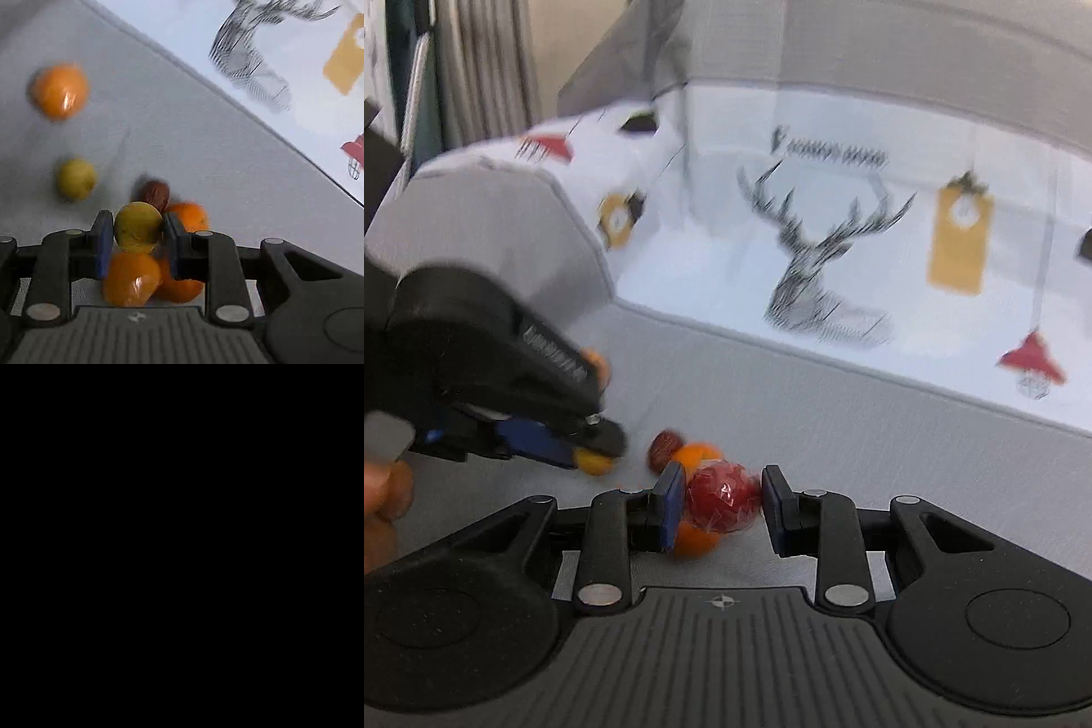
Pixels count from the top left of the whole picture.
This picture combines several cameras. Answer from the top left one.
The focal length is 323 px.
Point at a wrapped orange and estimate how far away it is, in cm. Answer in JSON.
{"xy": [60, 89], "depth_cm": 21.1}
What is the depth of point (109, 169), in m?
0.237
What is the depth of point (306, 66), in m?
0.369
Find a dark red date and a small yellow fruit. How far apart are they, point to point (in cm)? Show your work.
Dark red date: at (155, 191), depth ≈ 22.8 cm
Small yellow fruit: at (138, 226), depth ≈ 14.5 cm
Gap across the image ≈ 1.2 cm
Depth gap = 22.8 - 14.5 = 8.3 cm
Distance = √(gap across the image² + depth gap²) = √(1.2² + 8.3²) = 8.4 cm
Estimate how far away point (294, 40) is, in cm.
36.0
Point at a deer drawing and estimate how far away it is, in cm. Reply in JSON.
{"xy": [238, 40], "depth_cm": 35.1}
